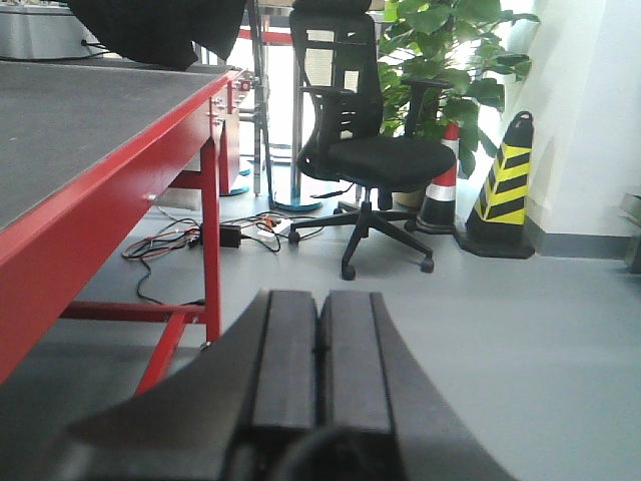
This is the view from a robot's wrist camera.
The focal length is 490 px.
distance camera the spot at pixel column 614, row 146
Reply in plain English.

Looks like 2.01 meters.

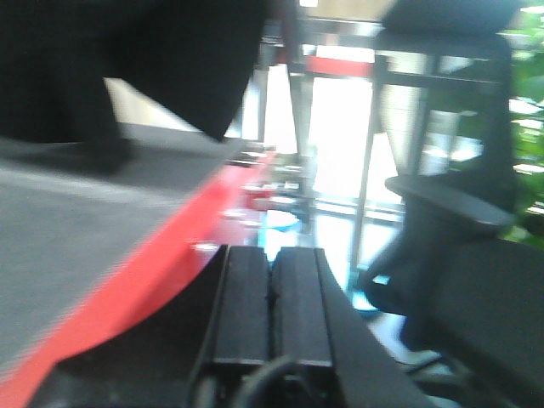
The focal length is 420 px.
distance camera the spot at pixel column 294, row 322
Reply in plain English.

Looks like 0.09 meters.

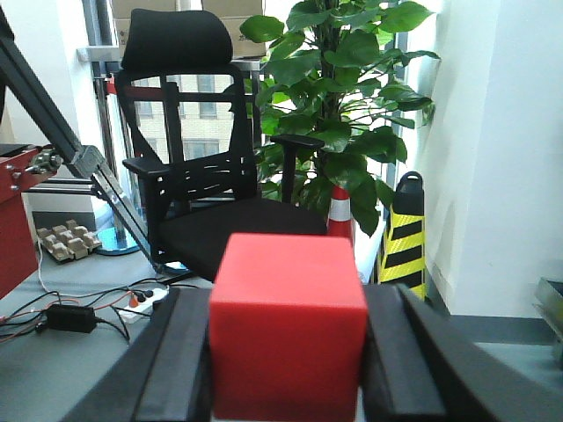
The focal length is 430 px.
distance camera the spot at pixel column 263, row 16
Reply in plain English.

Looks like 1.72 meters.

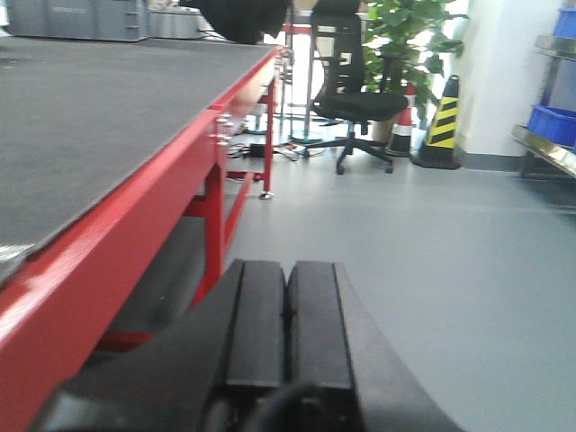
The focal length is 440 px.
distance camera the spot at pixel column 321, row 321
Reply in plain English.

Looks like 0.10 meters.

